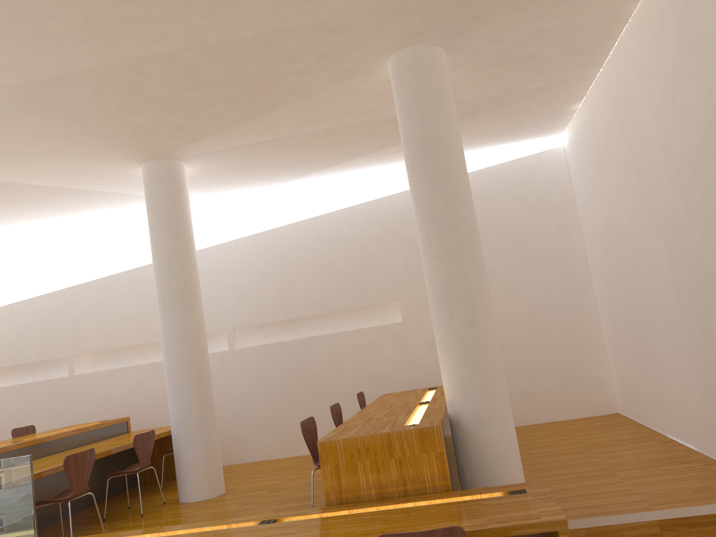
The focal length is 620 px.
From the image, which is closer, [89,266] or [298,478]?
[298,478]

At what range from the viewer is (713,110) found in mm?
3405

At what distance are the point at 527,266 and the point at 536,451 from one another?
7.93 ft

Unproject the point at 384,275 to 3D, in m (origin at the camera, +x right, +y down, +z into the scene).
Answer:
(0.33, 0.09, 7.50)

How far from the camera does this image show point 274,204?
7.96 meters

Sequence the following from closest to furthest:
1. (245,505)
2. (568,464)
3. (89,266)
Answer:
(568,464), (245,505), (89,266)

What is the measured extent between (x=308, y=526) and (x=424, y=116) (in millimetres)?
2728

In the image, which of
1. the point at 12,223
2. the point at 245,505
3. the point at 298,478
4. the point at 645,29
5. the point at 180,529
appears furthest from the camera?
the point at 12,223

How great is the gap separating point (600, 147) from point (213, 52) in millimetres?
3634

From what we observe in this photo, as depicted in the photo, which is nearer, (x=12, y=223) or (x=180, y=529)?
(x=180, y=529)

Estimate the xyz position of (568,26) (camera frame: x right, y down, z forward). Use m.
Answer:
(1.50, -1.72, 4.40)

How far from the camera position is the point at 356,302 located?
752 centimetres

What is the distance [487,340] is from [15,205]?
5670 millimetres

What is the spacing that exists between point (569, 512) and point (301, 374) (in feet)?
14.4

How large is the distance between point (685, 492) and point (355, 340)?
4.33m

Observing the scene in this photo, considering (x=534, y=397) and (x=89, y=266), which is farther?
(x=89, y=266)

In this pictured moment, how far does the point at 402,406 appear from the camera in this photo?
5.11m

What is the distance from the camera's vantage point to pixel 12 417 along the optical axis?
812cm

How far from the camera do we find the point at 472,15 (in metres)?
4.06

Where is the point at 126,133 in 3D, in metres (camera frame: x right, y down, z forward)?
(-2.01, -1.17, 5.39)

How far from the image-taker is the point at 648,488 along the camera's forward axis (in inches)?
151

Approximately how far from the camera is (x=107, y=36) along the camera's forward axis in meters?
3.82

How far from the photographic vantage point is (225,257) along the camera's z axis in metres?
7.87
